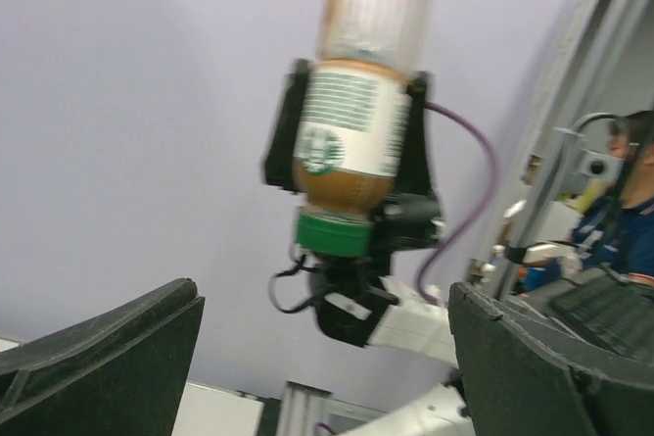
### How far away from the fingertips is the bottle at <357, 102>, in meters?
0.095 m

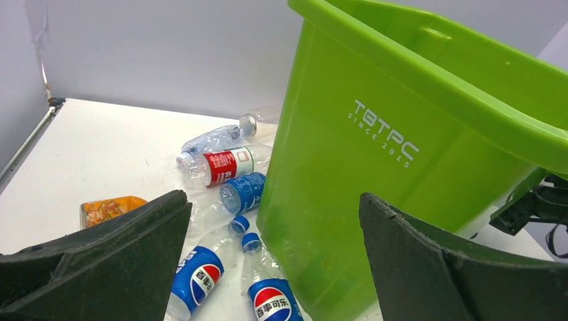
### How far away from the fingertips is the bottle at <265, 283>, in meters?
0.292 m

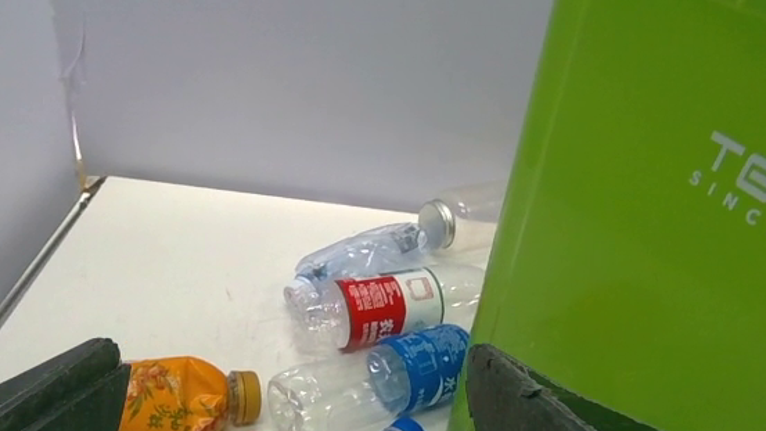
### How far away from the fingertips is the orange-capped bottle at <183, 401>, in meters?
0.311 m

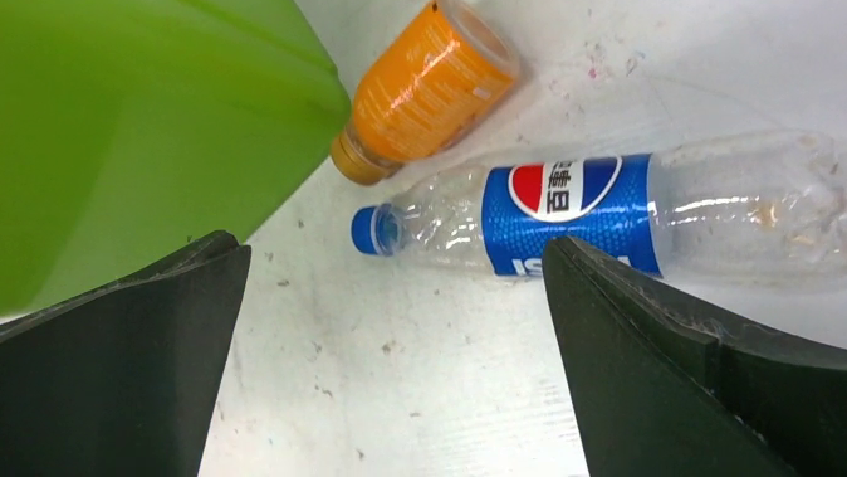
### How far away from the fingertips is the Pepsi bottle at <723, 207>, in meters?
0.157 m

